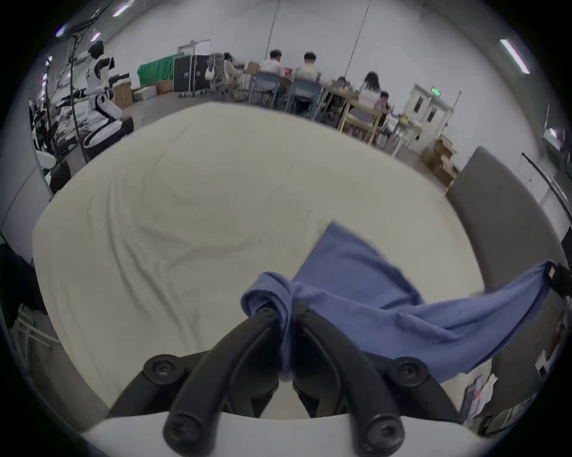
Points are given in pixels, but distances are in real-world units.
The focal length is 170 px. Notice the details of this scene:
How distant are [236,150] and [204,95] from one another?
488.9 cm

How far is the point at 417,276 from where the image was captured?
359 mm

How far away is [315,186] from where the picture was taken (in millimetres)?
490

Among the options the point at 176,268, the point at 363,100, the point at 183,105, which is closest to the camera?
the point at 176,268

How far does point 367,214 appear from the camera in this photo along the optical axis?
1.519 feet

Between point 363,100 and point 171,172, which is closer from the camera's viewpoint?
point 171,172

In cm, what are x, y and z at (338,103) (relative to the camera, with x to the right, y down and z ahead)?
(126.1, -303.8, 320.3)

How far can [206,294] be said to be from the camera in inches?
9.68

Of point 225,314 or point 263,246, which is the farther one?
point 263,246

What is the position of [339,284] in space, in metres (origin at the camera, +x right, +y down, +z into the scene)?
(0.100, 0.103, 0.295)

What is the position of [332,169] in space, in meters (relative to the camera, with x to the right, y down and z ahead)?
(0.173, -0.222, 0.585)

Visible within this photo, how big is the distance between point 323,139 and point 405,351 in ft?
2.98

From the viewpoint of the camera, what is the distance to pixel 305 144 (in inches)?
26.96

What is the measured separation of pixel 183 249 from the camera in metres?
0.28

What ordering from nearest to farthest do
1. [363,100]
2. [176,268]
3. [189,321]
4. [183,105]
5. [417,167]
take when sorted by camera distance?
[189,321], [176,268], [363,100], [183,105], [417,167]

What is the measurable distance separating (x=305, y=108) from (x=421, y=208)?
10.189 ft

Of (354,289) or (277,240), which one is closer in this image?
(354,289)

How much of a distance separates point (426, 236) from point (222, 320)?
0.67 m

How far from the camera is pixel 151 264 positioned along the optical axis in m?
0.24

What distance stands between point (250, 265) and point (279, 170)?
0.33m

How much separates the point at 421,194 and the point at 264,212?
0.85 meters

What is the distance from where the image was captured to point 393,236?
1.417 ft

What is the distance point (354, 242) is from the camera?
369 mm
